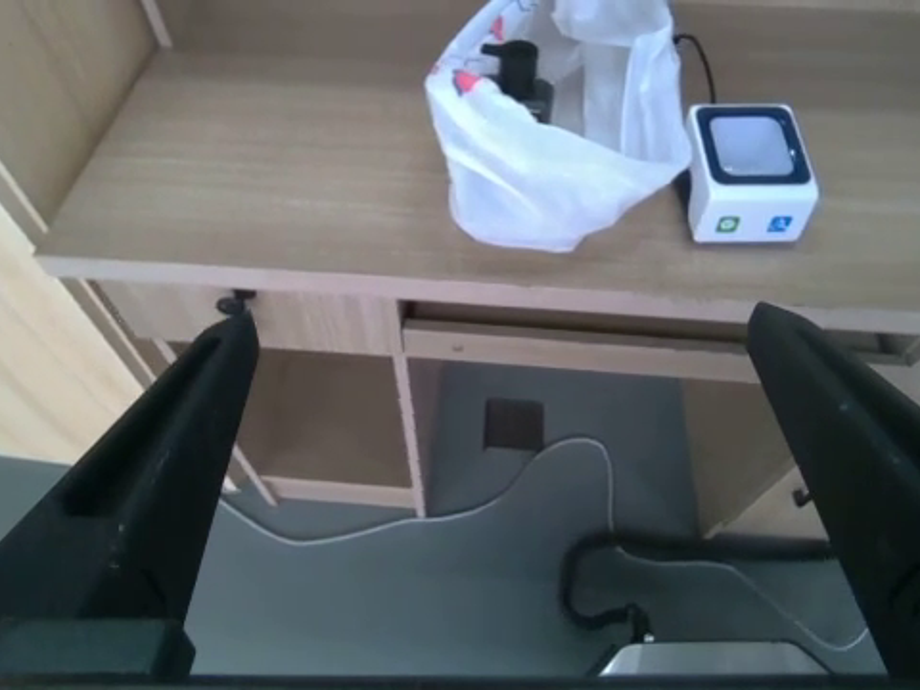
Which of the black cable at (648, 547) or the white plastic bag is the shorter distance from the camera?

white plastic bag

